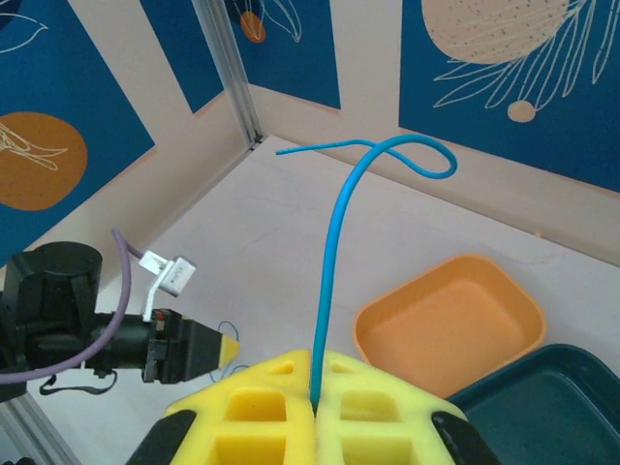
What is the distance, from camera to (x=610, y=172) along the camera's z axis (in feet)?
1.68

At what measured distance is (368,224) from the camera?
2.369 ft

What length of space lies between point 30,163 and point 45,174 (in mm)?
29

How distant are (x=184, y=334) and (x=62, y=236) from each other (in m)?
0.46

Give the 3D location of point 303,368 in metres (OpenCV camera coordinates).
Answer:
(-0.001, 0.029, 0.082)

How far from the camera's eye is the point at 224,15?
74.1 cm

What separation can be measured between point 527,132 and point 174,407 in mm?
614

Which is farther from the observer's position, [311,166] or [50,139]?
[311,166]

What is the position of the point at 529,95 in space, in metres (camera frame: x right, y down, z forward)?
(0.297, -0.184, 0.506)

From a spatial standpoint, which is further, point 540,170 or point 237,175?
point 237,175

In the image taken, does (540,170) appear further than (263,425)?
Yes

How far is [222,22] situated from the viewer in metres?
0.75

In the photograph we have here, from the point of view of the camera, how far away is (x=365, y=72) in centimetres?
64.2

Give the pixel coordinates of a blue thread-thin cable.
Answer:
(334, 252)

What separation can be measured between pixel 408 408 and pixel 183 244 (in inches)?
29.50

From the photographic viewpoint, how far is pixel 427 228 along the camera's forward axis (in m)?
0.69

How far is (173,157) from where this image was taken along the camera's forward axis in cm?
81.8

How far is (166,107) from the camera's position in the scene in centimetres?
75.6
